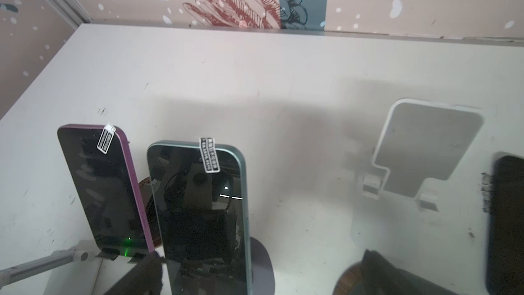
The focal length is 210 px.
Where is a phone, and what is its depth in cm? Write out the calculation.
Position in the image: (102, 172)
Edge pixels: (88, 125), (130, 256)
Span in pixels = √((130 - 88)² + (256 - 125)²) = 138 px
True span ≈ 14.5 cm
Distance = focal length × true span / span in pixels = 210 × 14.5 / 138 = 22.1 cm
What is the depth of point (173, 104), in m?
0.377
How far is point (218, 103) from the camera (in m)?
0.361
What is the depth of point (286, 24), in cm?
43.5
